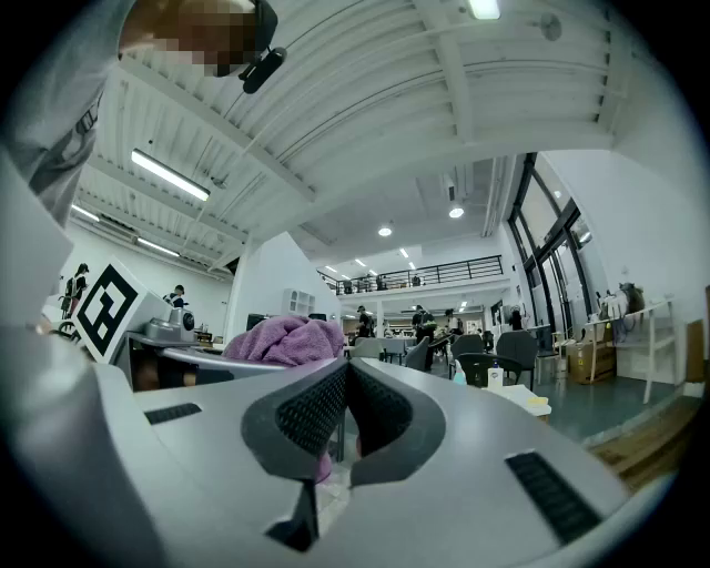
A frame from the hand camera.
Operator: From the camera, how far is the cloth at (284, 337) in m?
Robot: 0.14 metres.
Operator: How far away does the point at (421, 203) sit from the point where this was shot in m?
Robot: 4.88 metres.
Operator: How far does the point at (381, 270) lie from the point of view of this shot in m?
Robot: 7.38 metres.
Operator: How far is the cloth at (284, 337) away from the point at (305, 337) in m?
Robot: 0.02 metres.
Operator: i need the depth for the point at (480, 254)
(Unit: m)
Robot: 5.43 metres.
Operator: When you look at this photo, can you tell me which of the two, the point at (257, 189) or the point at (472, 291), is positioned farther away from the camera that took it?
Robot: The point at (472, 291).
Operator: Range to the point at (482, 231) in m?
Robot: 5.52 metres.
